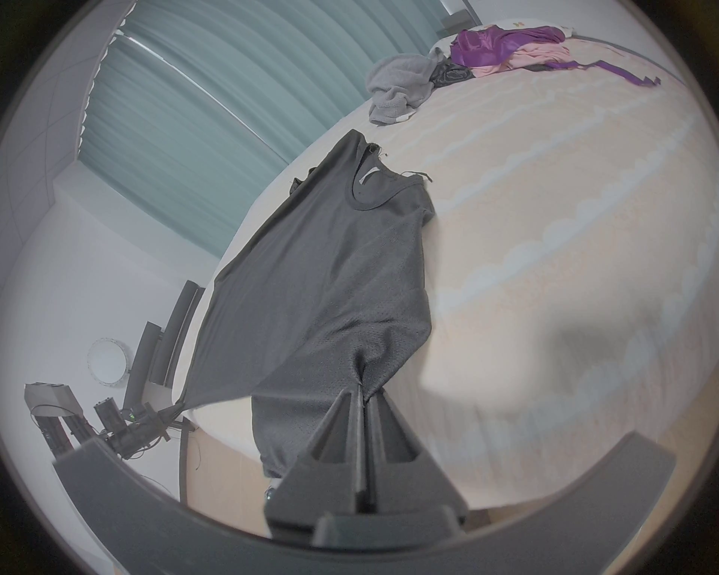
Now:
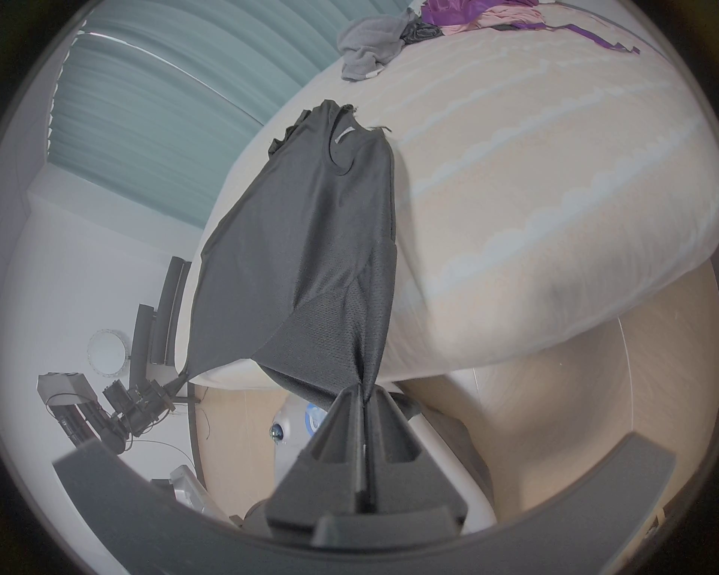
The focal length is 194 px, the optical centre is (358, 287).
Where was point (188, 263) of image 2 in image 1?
[201, 289]
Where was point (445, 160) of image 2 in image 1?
[523, 237]
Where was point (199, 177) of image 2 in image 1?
[222, 206]
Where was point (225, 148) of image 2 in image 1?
[250, 181]
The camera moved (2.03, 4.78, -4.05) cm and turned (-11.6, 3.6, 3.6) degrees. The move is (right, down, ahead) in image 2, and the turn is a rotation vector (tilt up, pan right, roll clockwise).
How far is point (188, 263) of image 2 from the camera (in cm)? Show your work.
In image 1: (201, 289)
Lens distortion: too large to triangulate
Depth by eye ≈ 180.5 cm
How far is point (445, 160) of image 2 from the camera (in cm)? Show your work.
In image 1: (523, 237)
Lens distortion: too large to triangulate
Depth by eye ≈ 13.1 cm
